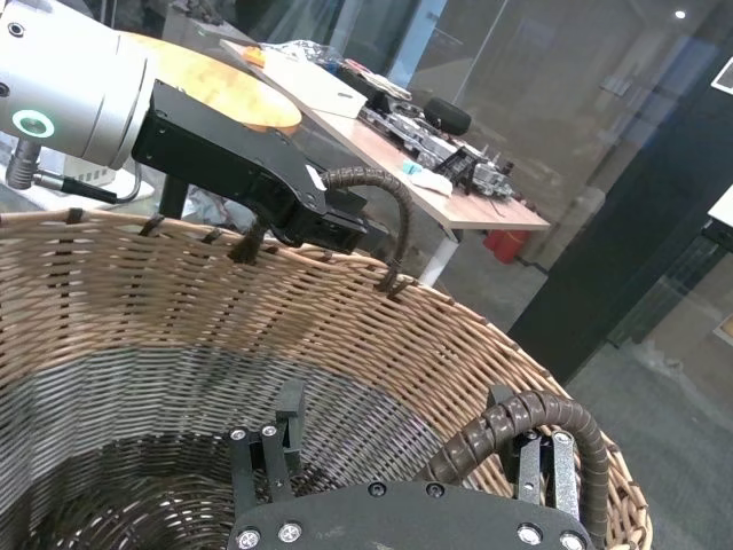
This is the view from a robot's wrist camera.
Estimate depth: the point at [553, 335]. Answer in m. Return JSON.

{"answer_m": 1.71}

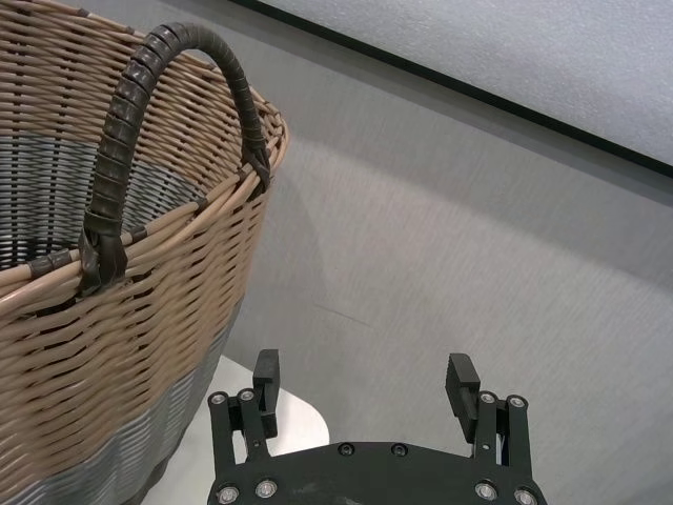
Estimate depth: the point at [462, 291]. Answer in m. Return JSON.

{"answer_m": 0.59}

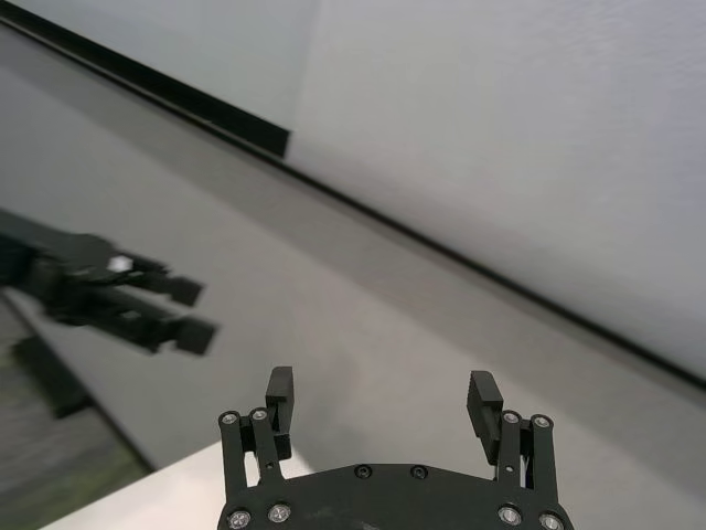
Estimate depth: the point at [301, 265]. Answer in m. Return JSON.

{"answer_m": 0.71}

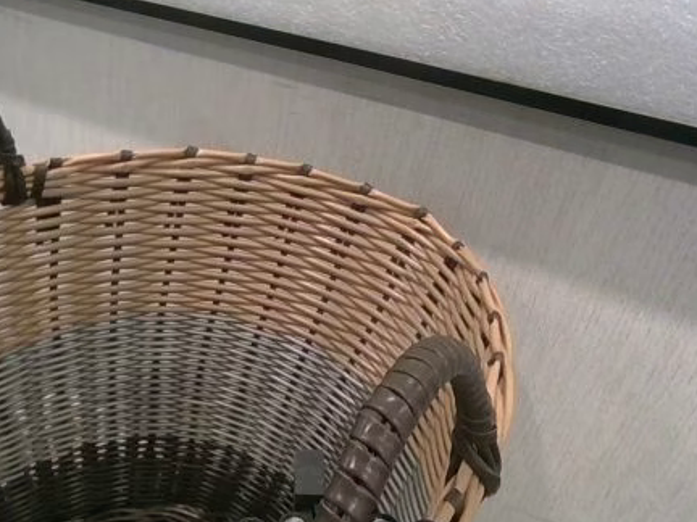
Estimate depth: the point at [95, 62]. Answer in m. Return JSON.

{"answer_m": 0.60}

